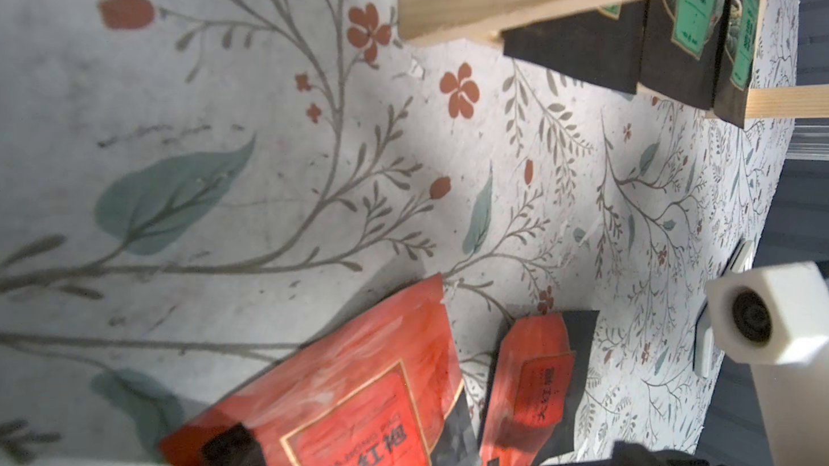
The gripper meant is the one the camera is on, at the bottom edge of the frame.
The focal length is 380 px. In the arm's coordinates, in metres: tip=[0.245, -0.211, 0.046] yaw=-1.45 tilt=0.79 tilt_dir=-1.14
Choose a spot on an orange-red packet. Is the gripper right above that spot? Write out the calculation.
Orange-red packet: pixel (358, 418)
Where the gripper would land: (365, 406)
Gap right in the image ≈ -0.002 m
Gap up in the image ≈ -0.003 m
Image right, in the arm's axes = (cos(yaw), sin(yaw)) = (cos(-1.45), sin(-1.45)) = (0.121, -0.993)
Image up, in the arm's axes = (-sin(yaw), cos(yaw)) = (0.993, 0.121)
Move = gap right × image right + gap up × image up = -0.002 × (0.121, -0.993) + (-0.003) × (0.993, 0.121) = (-0.003, 0.002) m
New position = tip + move = (0.245, -0.211) + (-0.003, 0.002) = (0.242, -0.209) m
Distance to move = √((-0.003)² + 0.002²) = 0.004 m
Lined up (within 0.02 m)? 0.004 < 0.02, so yes
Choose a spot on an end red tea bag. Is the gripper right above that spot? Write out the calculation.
End red tea bag: pixel (540, 372)
Where the gripper would land: (365, 406)
Gap right in the image ≈ 0.095 m
Gap up in the image ≈ -0.028 m, after correcting for the viewing angle (in raw pixels, the point is above the landing spot)
Image right, in the arm's axes = (cos(yaw), sin(yaw)) = (cos(-1.45), sin(-1.45)) = (0.121, -0.993)
Image up, in the arm's axes = (-sin(yaw), cos(yaw)) = (0.993, 0.121)
Move = gap right × image right + gap up × image up = 0.095 × (0.121, -0.993) + (-0.028) × (0.993, 0.121) = (-0.016, -0.098) m
New position = tip + move = (0.245, -0.211) + (-0.016, -0.098) = (0.229, -0.309) m
Distance to move = √((-0.016)² + (-0.098)²) = 0.099 m
Lined up (within 0.02 m)? 0.099 ≥ 0.02, so no
